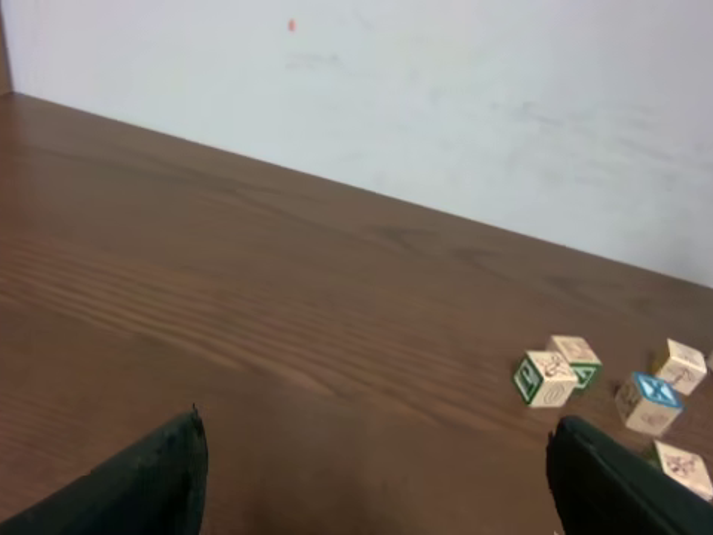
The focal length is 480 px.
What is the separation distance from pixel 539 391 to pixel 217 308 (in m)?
0.244

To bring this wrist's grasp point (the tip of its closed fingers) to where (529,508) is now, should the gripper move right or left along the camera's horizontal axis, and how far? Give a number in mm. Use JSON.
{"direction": "right", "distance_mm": 99}

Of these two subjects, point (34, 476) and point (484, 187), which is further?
point (484, 187)

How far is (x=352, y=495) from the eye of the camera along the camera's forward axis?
26.4cm

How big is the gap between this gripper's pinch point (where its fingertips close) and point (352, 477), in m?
0.198

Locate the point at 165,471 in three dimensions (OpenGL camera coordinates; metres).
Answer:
(-0.032, -0.034, -0.081)

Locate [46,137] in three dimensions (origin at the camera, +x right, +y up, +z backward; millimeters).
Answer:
(-339, 143, -542)

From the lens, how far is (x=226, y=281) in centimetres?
39.8

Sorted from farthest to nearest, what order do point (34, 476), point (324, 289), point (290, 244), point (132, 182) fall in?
point (132, 182), point (290, 244), point (324, 289), point (34, 476)

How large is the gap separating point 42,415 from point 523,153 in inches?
19.93

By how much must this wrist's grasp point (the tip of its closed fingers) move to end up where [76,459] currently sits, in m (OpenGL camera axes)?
(-0.146, -0.064, -0.155)

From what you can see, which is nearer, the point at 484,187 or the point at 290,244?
the point at 290,244

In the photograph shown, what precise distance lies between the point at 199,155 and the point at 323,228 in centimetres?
19.7

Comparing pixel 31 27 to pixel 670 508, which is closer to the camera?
pixel 670 508

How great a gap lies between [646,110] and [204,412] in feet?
1.714

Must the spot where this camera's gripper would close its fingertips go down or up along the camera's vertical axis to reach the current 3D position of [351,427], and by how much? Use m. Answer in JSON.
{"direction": "down", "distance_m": 0.066}

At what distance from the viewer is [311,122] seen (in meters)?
0.578

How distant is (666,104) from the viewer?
0.496 metres

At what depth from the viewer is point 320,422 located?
30.1 centimetres

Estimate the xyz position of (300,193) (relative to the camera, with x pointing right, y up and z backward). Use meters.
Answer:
(-0.063, 0.085, -0.561)

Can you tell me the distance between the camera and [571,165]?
545 millimetres

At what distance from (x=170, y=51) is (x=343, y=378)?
1.478 feet

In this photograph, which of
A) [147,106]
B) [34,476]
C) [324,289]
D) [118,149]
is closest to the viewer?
[34,476]

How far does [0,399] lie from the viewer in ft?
0.889

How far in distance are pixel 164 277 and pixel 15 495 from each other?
0.603 feet

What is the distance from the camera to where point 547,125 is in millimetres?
529

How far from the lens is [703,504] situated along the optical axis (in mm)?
59
